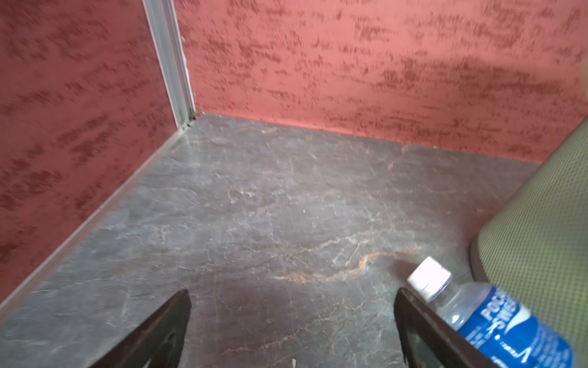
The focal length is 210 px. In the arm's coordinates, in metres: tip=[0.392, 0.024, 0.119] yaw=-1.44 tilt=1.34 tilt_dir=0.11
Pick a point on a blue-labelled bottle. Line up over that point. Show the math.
Blue-labelled bottle: pixel (508, 325)
Going straight down, the gripper lands at: (277, 364)
Error right in the picture ≈ 0.154 m
Error up in the picture ≈ 0.008 m
Picture right, in the arm's axes = (cos(yaw), sin(yaw)) = (cos(-1.44), sin(-1.44)) = (0.130, -0.991)
Picture up, in the arm's axes = (-sin(yaw), cos(yaw)) = (0.991, 0.130)
Move = error right × picture right + error up × picture up = 0.154 × (0.130, -0.991) + 0.008 × (0.991, 0.130) = (0.028, -0.152) m
New position = tip + move = (0.392, 0.024) + (0.028, -0.152) = (0.420, -0.128) m
Distance to move = √(0.028² + (-0.152)²) = 0.155 m
Lined up to begin with (within 0.02 m)? 0.155 ≥ 0.02, so no
